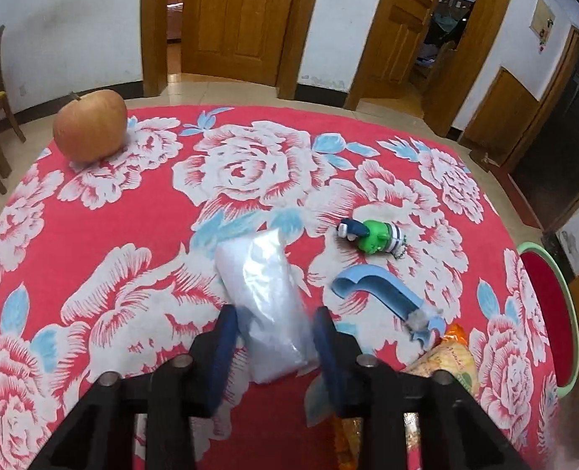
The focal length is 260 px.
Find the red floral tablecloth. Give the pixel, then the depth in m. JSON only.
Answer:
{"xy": [115, 230], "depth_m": 0.140}

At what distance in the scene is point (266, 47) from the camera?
1.382 m

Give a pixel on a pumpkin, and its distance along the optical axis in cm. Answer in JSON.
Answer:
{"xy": [89, 125], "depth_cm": 14.1}

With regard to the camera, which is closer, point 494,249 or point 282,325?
point 282,325

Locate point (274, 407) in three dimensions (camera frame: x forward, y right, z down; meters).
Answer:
(0.102, -0.006, 0.081)

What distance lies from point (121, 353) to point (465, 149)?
8.371 ft

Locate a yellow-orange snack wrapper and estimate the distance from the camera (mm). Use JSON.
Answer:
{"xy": [449, 362], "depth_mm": 107}

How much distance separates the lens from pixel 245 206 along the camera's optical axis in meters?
0.170

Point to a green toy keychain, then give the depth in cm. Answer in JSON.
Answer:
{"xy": [373, 236], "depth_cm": 15.3}

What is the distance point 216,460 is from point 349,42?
1745 mm

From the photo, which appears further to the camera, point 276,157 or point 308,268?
point 276,157

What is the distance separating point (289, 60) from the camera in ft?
4.297

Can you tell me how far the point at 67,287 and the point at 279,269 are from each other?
0.426ft

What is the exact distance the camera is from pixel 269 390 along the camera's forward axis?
10.6 centimetres

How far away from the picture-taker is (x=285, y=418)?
0.099 m

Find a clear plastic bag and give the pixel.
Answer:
[265,299]

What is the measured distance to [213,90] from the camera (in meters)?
1.453

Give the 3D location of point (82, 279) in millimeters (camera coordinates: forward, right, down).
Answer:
(115, -123, 25)

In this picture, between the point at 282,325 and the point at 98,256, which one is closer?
the point at 282,325

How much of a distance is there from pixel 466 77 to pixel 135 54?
2309 millimetres

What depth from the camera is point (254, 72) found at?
5.104 feet

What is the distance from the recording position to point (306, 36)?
117.0 cm
